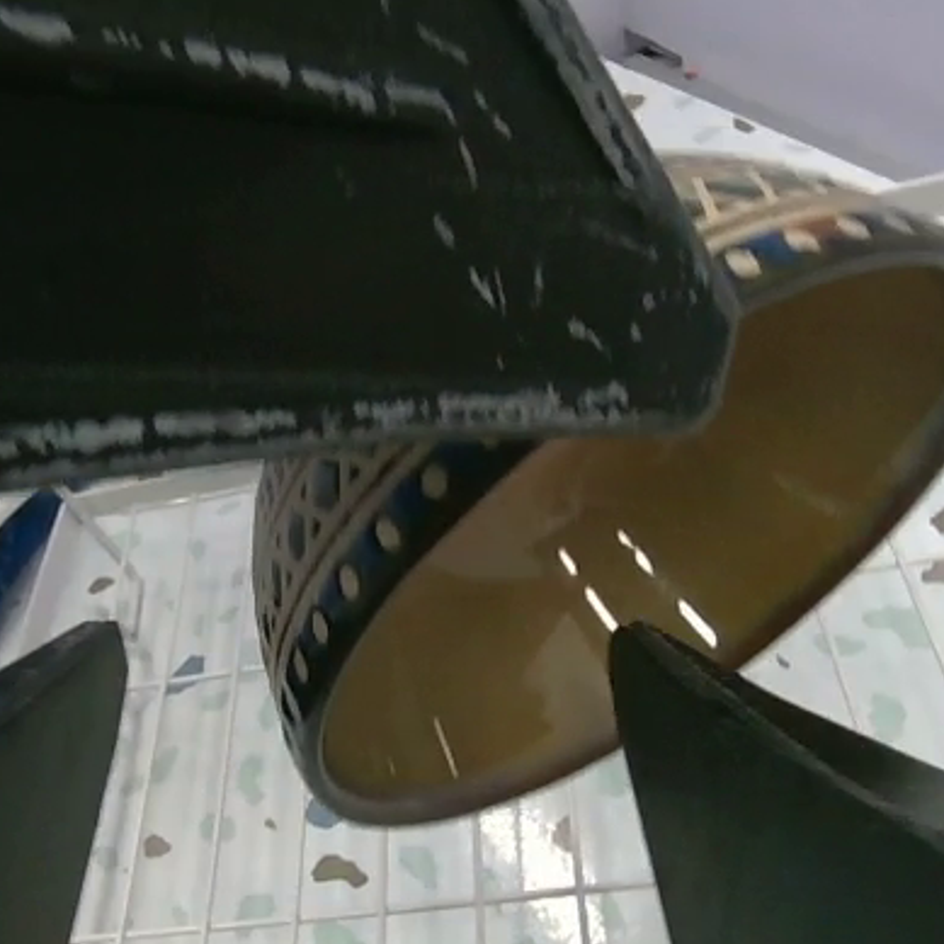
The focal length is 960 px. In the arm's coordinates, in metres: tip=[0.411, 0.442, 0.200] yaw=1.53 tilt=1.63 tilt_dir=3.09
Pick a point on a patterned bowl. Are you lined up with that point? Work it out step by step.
Patterned bowl: at (445, 588)
Where the gripper would land, going straight down: (388, 702)
Gap right in the picture ≈ 0.011 m
Gap up in the picture ≈ 0.021 m
Picture right, in the arm's axes = (cos(yaw), sin(yaw)) = (cos(1.53), sin(1.53)) = (0.041, 0.999)
Picture up, in the arm's axes = (-sin(yaw), cos(yaw)) = (-0.999, 0.041)
Move = gap right × picture right + gap up × picture up = 0.011 × (0.041, 0.999) + 0.021 × (-0.999, 0.041) = (-0.021, 0.012) m
Target = tip + move = (0.411, 0.442) + (-0.021, 0.012) = (0.390, 0.454) m
Length of the move = √((-0.021)² + 0.012²) = 0.024 m
Lined up (within 0.02 m)? 0.024 ≥ 0.02, so no
